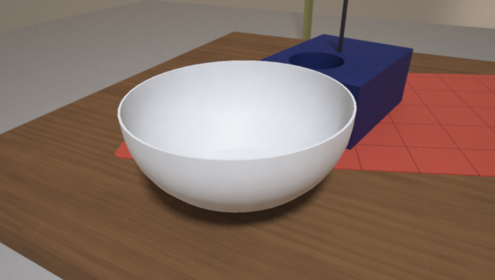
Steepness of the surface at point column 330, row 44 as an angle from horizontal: 0 degrees
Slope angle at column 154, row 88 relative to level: 87 degrees
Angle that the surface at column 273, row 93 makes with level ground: 72 degrees
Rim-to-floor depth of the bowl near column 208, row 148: 65 mm
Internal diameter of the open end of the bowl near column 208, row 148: 152 mm
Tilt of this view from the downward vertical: 59 degrees
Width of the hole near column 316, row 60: 52 mm
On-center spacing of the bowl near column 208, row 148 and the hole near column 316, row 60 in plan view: 130 mm
